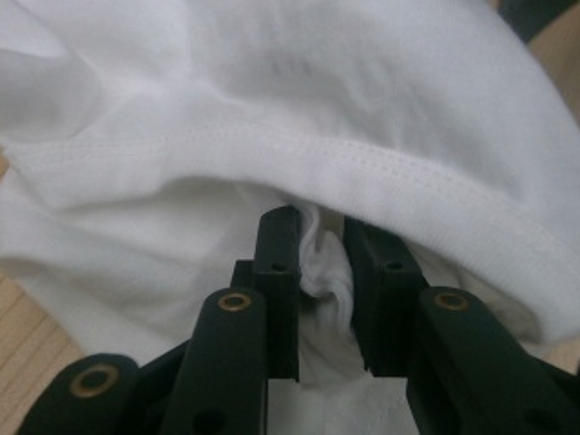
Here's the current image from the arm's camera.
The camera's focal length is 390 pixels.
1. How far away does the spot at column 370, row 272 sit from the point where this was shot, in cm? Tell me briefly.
Around 8.1 cm.
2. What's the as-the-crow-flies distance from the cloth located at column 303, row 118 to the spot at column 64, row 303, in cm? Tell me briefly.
Just about 7.5 cm.
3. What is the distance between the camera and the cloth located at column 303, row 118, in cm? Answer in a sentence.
The depth is 9.5 cm.
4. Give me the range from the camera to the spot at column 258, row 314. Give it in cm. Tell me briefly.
Looks like 6.6 cm.
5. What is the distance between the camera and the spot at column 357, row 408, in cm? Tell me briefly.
Roughly 9.3 cm.
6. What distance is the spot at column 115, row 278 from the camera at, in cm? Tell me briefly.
Somewhere near 9.4 cm.
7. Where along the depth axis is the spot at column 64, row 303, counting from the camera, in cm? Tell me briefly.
Roughly 9.6 cm.
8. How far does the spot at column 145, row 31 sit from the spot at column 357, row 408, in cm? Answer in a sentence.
It's about 10.9 cm.
